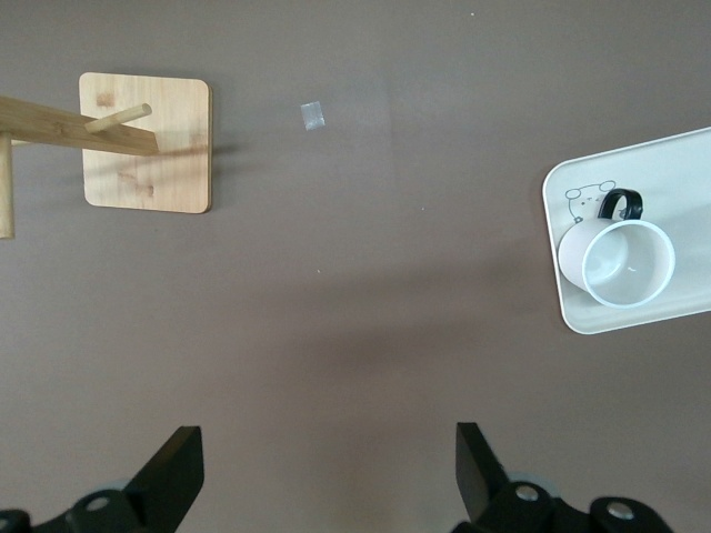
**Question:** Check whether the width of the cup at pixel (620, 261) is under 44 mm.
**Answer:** No.

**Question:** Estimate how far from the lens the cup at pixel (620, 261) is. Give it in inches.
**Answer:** 20.7 in.

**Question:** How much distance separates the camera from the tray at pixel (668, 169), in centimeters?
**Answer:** 50.4 cm.

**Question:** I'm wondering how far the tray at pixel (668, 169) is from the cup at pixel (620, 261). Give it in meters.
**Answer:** 0.119 m.

